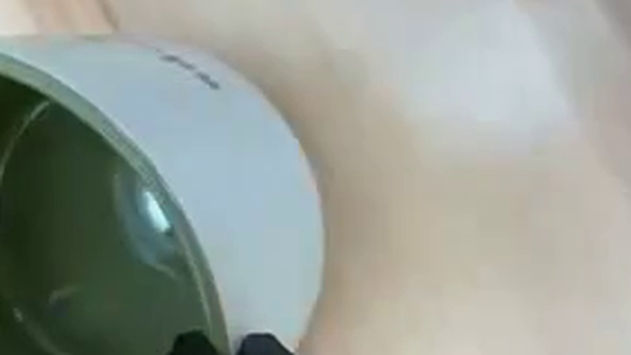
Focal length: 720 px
camera depth of the point at column 357, row 266:
17.1 cm.
distance camera to the point at column 534, row 159:
15.6 cm.
green-lined mug (x, y):
column 27, row 266
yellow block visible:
No.
